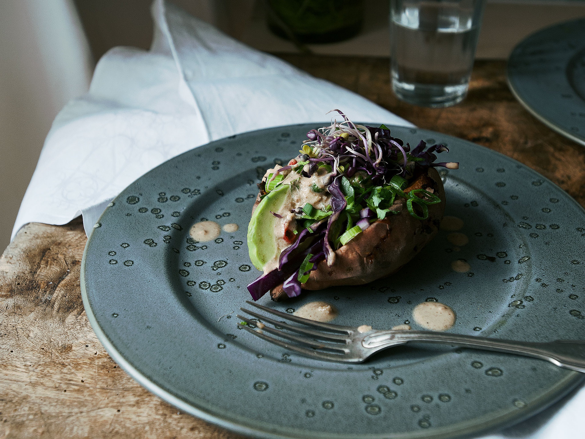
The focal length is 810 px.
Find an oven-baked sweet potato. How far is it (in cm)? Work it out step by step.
Location: (344, 210)
Endpoints: (252, 263), (447, 150)
Apparent span = √((447 − 252)² + (263 − 150)²) = 225 px
Actual span ≈ 11.5 cm
Depth = focal length × actual span ÷ apparent span = 810 × 11.5 ÷ 225 = 41.4 cm
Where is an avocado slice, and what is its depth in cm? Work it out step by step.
Location: (265, 227)
Endpoints: (255, 266), (280, 185)
Apparent span = √((280 − 255)² + (266 − 185)²) = 85 px
Actual span ≈ 4.4 cm
Depth = focal length × actual span ÷ apparent span = 810 × 4.4 ÷ 85 = 41.9 cm
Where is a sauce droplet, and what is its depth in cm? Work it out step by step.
Location: (317, 311)
Endpoints: (293, 312), (337, 312)
Apparent span = 337 − 293 = 44 px
Actual span ≈ 2.2 cm
Depth = focal length × actual span ÷ apparent span = 810 × 2.2 ÷ 44 = 40.5 cm
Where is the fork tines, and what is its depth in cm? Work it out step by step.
Location: (304, 337)
Endpoints: (237, 316), (346, 347)
Apparent span = √((346 − 237)² + (347 − 316)²) = 113 px
Actual span ≈ 5.3 cm
Depth = focal length × actual span ÷ apparent span = 810 × 5.3 ÷ 113 = 38.0 cm
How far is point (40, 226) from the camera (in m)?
0.479
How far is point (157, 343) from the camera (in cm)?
36.9
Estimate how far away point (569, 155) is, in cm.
55.0
